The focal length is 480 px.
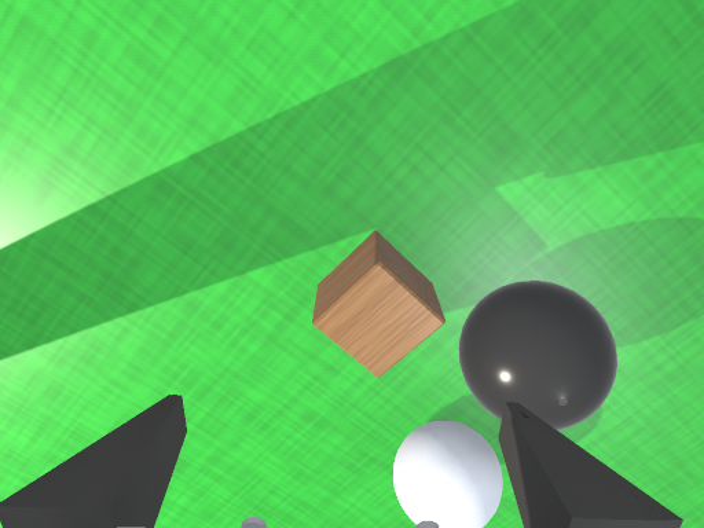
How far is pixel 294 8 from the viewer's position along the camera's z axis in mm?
194

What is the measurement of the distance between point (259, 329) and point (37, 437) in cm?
15.4

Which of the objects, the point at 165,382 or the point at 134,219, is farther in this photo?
the point at 165,382

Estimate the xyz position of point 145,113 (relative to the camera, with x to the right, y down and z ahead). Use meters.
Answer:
(-0.090, -0.066, 0.210)

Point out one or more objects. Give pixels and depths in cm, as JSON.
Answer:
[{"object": "ball", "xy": [538, 352], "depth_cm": 18.8}, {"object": "block", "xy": [377, 305], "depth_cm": 20.2}]

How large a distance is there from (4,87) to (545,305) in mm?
245

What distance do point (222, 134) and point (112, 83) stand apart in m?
0.049

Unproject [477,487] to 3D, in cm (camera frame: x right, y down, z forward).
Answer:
(6.0, 10.6, 23.0)

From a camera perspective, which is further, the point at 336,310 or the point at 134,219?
the point at 134,219

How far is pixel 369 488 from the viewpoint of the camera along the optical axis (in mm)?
298

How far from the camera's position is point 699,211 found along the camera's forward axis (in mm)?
227

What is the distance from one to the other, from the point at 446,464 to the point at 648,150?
17.2 cm

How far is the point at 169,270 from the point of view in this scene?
24.0cm

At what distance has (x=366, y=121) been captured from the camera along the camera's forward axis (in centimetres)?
21.1

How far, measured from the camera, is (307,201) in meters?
0.226

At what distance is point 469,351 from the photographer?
0.687 feet

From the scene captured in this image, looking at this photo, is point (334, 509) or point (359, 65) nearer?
point (359, 65)

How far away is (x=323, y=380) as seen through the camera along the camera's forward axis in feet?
0.873
